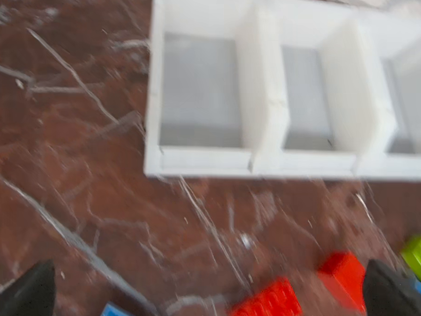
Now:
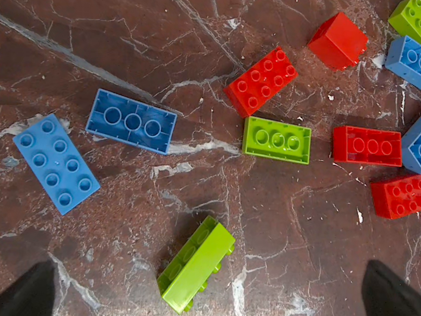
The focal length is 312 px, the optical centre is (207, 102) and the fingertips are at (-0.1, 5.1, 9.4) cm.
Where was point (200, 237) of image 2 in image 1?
out of view
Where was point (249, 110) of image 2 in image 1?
out of view
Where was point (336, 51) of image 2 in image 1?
[343, 292]
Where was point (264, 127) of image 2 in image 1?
out of view
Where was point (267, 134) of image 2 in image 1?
out of view
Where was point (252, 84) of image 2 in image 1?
out of view
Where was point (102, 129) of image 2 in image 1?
out of view
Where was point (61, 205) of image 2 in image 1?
out of view
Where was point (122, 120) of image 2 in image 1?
out of view
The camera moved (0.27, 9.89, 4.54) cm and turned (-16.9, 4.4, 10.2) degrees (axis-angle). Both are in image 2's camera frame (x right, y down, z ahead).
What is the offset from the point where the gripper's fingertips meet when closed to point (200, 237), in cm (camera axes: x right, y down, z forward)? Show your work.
Same point in image 1: out of view, so can't triangulate
Depth by eye ~ 25.2 cm
Right of the camera ~ -0.6 cm
Down from the camera ~ 10.2 cm
From the fingertips = (right, down, depth) - fingertips = (-0.6, 10.2, 25.2) - (-0.1, 5.1, 9.4) = (-0.5, 5.1, 15.8) cm
Between the fingers? no
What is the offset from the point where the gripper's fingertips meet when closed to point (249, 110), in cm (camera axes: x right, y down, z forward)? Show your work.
Same point in image 1: out of view, so can't triangulate
Depth by eye ~ 27.7 cm
Right of the camera = (x - centre x) * depth / focal length = (249 - 207) * 27.7 / 312 = 3.7 cm
Down from the camera = (y - centre y) * depth / focal length = (110 - 102) * 27.7 / 312 = 0.7 cm
From the fingertips = (right, down, depth) - fingertips = (3.7, 0.7, 27.7) - (-0.1, 5.1, 9.4) = (3.8, -4.4, 18.3) cm
Between the fingers? no
